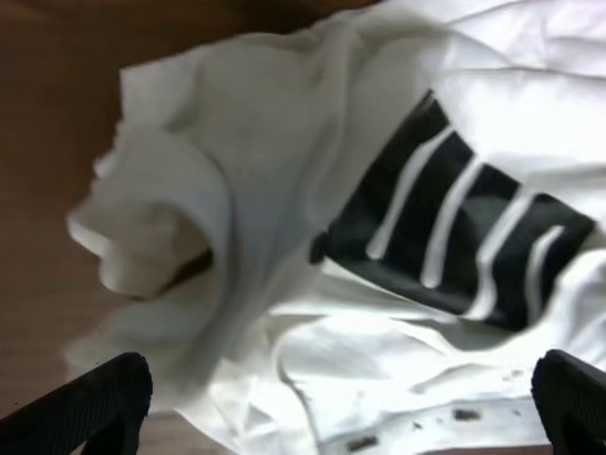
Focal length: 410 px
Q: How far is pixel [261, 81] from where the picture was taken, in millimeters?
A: 173 millimeters.
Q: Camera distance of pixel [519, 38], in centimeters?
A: 19.6 centimeters.
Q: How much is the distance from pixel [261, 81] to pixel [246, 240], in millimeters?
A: 66 millimeters.
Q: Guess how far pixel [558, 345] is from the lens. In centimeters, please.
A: 18.2 centimeters.
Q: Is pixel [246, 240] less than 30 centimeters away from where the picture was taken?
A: Yes.
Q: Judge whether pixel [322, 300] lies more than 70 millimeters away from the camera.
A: Yes.
